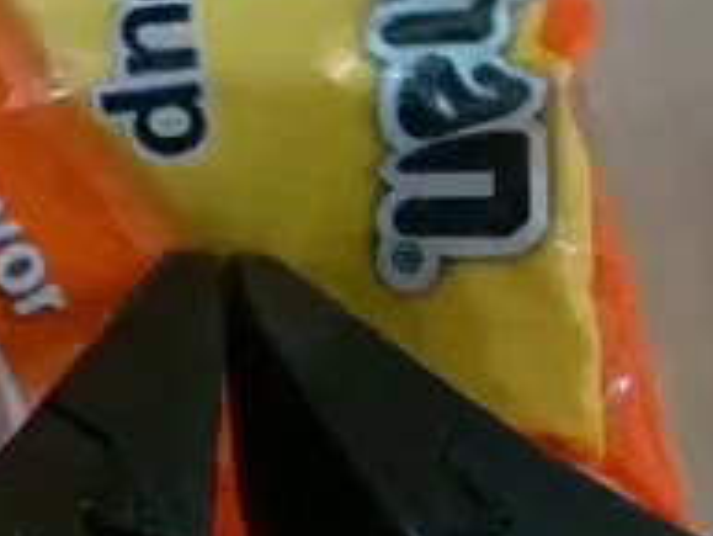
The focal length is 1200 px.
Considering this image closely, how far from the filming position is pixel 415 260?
0.10 m

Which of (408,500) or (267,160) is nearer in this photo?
(408,500)

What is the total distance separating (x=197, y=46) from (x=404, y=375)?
3.3 centimetres

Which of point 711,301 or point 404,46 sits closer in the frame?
point 404,46

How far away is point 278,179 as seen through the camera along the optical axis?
0.334ft

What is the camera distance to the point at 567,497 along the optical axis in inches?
2.76

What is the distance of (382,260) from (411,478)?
1.42 inches

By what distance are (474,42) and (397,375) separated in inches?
1.22

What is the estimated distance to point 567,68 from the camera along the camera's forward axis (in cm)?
10.3

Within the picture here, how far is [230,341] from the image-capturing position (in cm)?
9.4

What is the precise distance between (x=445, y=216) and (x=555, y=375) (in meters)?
0.02

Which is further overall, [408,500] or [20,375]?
[20,375]

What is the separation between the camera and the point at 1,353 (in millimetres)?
103

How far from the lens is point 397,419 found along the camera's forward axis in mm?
77

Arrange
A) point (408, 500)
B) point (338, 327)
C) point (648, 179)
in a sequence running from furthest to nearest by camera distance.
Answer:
1. point (648, 179)
2. point (338, 327)
3. point (408, 500)

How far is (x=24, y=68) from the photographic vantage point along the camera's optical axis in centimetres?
9.8

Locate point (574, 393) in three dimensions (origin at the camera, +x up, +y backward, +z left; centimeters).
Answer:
(-1.0, -10.6, -1.7)

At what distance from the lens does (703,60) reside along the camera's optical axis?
0.13 m

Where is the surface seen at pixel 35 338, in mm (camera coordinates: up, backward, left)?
(-6, -103, 28)

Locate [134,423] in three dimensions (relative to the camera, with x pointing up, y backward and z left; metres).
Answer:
(-0.009, -0.074, 0.014)

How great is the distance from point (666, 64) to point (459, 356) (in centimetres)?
4.6

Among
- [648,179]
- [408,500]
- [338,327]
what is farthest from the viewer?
[648,179]

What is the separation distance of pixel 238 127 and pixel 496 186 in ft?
0.07
